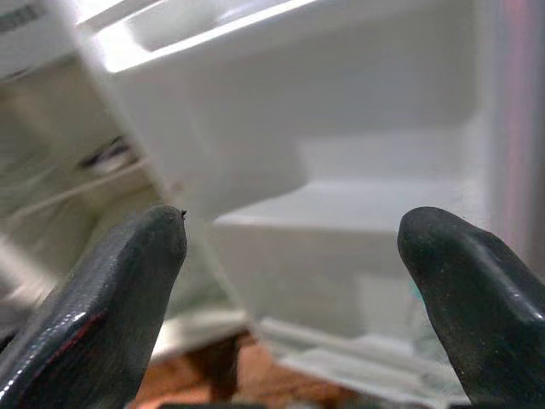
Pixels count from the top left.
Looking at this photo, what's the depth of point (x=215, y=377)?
About 942 mm.
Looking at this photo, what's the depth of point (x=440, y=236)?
About 80 mm.
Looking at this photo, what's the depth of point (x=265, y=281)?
About 555 mm.
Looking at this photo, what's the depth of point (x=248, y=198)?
About 469 mm.
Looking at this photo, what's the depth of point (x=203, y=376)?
About 920 mm.
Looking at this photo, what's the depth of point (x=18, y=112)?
About 818 mm.
